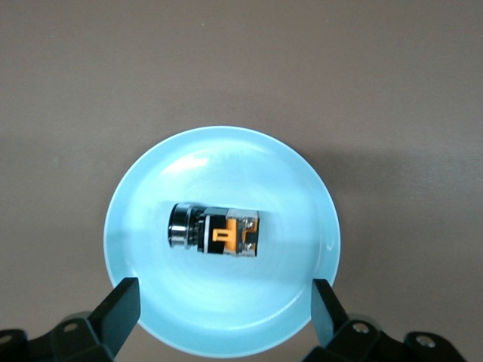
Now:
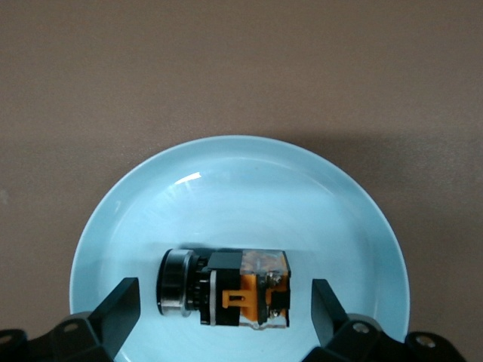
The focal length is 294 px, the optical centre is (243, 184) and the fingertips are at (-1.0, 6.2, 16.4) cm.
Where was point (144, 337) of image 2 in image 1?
[156, 266]
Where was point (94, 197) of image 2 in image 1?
[123, 166]
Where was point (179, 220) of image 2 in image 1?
[185, 184]
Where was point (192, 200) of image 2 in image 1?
[194, 171]
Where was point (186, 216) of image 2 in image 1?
[190, 182]
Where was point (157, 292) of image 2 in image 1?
[168, 231]
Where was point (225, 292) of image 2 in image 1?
[215, 230]
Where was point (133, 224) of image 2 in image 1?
[151, 186]
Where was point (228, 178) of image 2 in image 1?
[221, 157]
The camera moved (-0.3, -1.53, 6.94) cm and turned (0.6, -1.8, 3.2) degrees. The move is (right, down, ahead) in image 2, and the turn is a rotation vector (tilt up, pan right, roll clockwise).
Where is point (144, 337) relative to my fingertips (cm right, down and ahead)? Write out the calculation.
In image 1: (156, 266)
Lens distortion: small
Corrected for the turn = (156, 266) rotated by (-0.6, 1.8, -3.2) degrees = (170, 273)
Shift in y = 273 - 337 = -64 px
Pixels from centre = 273 - 184 = 89 px
Depth = (focal length × move down - pixels from centre × move ahead) / shift = (294 × (-1.53) - 89 × 6.94) / (-64) = (-449.82 - 617.66) / (-64) = -1067.48 / (-64) = 16.7 cm
Right of the camera = (x - centre x) × depth / focal length = (144 - 243) × 16.7 / 294 = -5.6 cm
Down from the camera = (y - centre y) × depth / focal length = (337 - 184) × 16.7 / 294 = 8.7 cm
Offset = (right, down, depth) - fingertips = (-5.6, 8.7, 16.7) - (-1.0, 6.2, 16.4) = (-4.6, 2.5, 0.3) cm
Between the fingers? no
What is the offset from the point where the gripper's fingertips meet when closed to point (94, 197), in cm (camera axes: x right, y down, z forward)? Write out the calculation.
In image 1: (123, 166)
Lens distortion: small
Corrected for the turn = (123, 166) rotated by (-0.6, 1.8, -3.2) degrees = (133, 176)
Shift in x = 133 - 94 = 39 px
Pixels from centre = 133 - 243 = -110 px
Depth = (focal length × move right - pixels from centre × move ahead) / shift = (294 × (-0.3) - (-110) × 6.94) / 39 = (-88.2 - (-763.4)) / 39 = 675.2 / 39 = 17.3 cm
Right of the camera = (x - centre x) × depth / focal length = (94 - 243) × 17.3 / 294 = -8.8 cm
Down from the camera = (y - centre y) × depth / focal length = (197 - 184) × 17.3 / 294 = 0.8 cm
Offset = (right, down, depth) - fingertips = (-8.8, 0.8, 17.3) - (-1.0, 6.2, 16.4) = (-7.8, -5.4, 0.9) cm
Between the fingers? no
